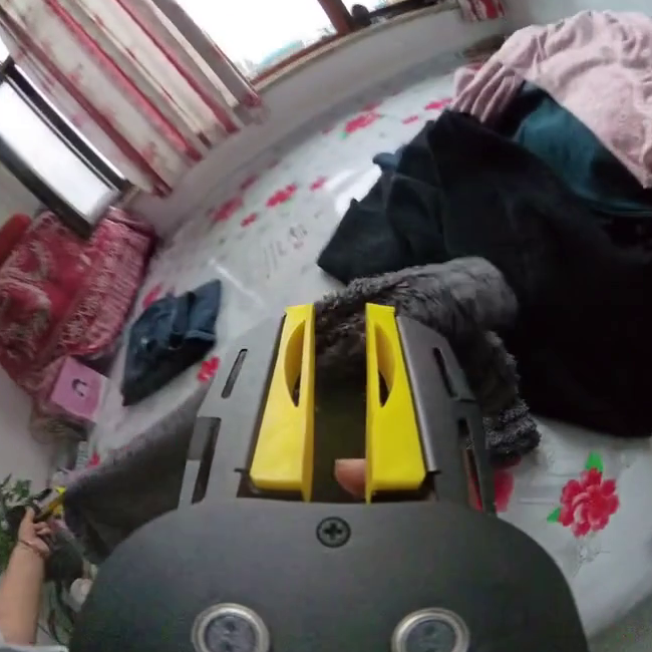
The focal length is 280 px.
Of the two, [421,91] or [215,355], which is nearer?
[215,355]

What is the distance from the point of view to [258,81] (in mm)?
1386

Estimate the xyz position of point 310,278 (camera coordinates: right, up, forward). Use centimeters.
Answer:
(-4.4, 13.2, 77.9)

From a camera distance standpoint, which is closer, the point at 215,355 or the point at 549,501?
the point at 549,501

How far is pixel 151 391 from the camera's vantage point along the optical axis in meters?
0.872

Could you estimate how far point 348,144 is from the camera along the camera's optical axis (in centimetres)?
118.7

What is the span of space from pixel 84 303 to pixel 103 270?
0.275 m

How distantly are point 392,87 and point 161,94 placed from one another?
4.820ft

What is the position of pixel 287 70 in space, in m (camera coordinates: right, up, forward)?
(-0.240, 1.561, 1.302)

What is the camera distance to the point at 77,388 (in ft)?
3.265

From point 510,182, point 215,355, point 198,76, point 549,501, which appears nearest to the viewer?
point 549,501

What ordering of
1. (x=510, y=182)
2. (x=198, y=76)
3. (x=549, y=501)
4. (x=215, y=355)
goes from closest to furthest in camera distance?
(x=549, y=501) → (x=510, y=182) → (x=215, y=355) → (x=198, y=76)

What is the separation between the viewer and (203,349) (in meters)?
0.837

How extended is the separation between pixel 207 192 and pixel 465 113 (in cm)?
177.3

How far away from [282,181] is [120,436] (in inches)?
53.01

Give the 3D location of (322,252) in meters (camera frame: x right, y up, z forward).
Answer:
(-0.010, 0.199, 0.748)

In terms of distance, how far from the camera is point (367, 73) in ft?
4.607

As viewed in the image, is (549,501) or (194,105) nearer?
(549,501)

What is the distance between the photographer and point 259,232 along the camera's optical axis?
110.9 centimetres

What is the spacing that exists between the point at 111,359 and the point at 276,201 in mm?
1145

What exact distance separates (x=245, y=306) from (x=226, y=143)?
1.351 m

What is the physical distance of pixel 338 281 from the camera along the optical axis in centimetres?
70.7

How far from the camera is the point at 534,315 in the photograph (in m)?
0.331
